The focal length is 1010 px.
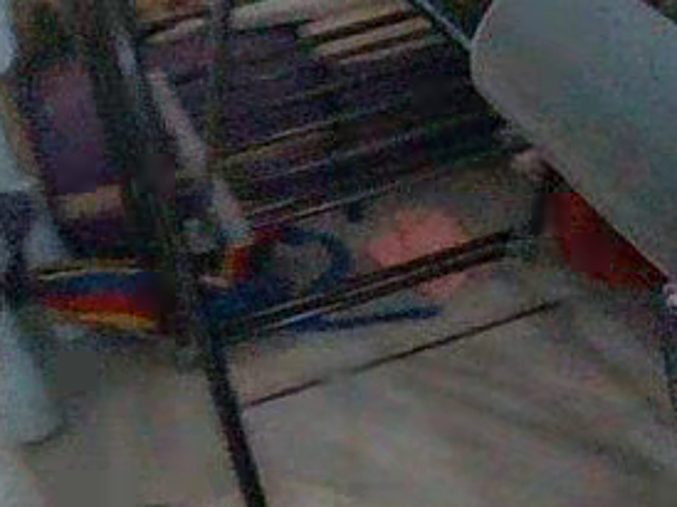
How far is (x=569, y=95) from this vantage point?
0.113 meters

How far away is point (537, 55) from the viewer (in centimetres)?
12.0

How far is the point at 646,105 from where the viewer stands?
0.103m

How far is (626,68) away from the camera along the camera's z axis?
10.6 cm

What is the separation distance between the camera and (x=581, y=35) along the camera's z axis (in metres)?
0.113

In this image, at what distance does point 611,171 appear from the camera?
0.107 metres

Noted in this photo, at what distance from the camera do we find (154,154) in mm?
687
